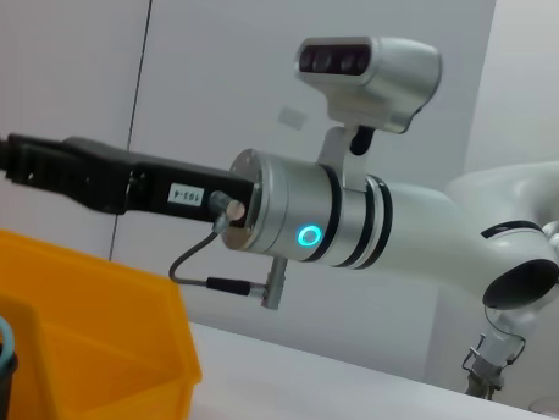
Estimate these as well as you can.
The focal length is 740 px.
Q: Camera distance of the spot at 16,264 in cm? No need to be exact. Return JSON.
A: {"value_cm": 59}
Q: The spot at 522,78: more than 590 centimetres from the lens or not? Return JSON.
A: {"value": false}
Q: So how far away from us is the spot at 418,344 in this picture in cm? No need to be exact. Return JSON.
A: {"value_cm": 86}
